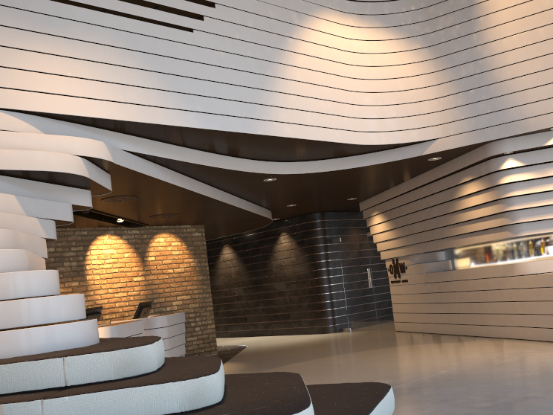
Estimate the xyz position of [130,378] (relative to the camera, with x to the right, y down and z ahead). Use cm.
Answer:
(-82, 96, 366)

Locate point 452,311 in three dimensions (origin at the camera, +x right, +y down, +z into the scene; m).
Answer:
(2.94, 1.74, 10.74)

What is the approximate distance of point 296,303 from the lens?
14911mm

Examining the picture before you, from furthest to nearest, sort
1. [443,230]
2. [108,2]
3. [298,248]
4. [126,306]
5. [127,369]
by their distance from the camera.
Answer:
[298,248]
[126,306]
[443,230]
[108,2]
[127,369]

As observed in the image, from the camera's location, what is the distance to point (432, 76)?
350 inches

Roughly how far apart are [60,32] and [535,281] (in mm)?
6511

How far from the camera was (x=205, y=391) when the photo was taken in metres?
3.40

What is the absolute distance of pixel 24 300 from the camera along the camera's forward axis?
4.11 metres

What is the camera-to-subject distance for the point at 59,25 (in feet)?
20.0

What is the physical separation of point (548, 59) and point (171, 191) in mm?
4996

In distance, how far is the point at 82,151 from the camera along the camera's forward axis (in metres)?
6.05

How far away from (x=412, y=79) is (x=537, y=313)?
11.8 feet

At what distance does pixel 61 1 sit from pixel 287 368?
17.8 ft

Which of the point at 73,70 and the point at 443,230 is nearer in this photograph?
the point at 73,70

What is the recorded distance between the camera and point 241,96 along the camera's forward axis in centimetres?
743

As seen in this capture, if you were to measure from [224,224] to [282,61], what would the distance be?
580 centimetres

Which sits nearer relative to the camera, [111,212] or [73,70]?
[73,70]

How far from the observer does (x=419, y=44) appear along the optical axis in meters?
8.99

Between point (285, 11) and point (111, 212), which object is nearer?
point (285, 11)

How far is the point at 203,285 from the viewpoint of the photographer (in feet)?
41.8

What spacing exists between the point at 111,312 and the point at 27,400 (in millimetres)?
8266

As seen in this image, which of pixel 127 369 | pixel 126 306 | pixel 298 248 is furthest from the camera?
pixel 298 248

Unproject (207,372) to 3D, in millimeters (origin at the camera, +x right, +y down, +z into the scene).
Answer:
(-373, 889, 3494)
